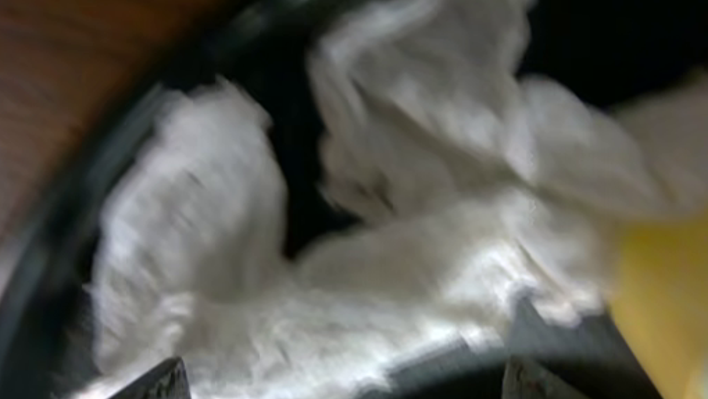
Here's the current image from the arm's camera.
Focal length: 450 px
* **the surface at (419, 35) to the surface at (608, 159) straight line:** 2 inches
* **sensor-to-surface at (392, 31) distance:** 4 inches
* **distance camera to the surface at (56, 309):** 4 inches
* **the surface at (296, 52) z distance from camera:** 4 inches
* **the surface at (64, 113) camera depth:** 4 inches
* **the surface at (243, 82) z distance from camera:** 4 inches
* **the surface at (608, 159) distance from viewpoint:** 4 inches
